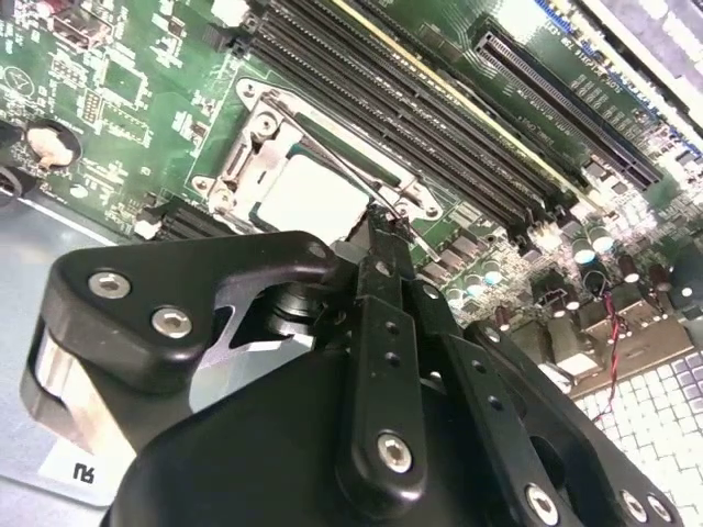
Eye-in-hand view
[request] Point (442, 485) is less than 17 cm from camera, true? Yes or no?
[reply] yes
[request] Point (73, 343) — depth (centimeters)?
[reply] 6.7 cm
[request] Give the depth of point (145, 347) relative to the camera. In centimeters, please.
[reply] 6.4 cm
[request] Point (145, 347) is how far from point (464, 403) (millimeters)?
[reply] 56 mm
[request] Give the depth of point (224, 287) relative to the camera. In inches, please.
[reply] 3.3 in
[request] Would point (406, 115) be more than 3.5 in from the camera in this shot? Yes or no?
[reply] yes
